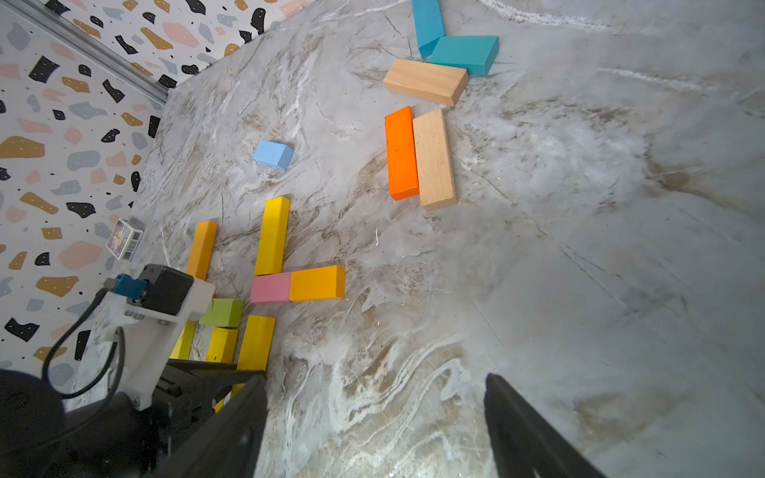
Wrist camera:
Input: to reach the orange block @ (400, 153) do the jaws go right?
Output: Yes
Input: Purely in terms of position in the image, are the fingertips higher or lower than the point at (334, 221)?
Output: Lower
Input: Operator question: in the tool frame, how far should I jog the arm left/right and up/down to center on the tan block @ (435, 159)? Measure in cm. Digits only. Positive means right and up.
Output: [5.1, 3.8]
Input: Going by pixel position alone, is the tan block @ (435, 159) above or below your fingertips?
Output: Above
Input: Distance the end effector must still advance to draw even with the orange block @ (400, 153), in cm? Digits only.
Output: 20.7
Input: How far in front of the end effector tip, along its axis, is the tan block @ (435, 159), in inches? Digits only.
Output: 7.2
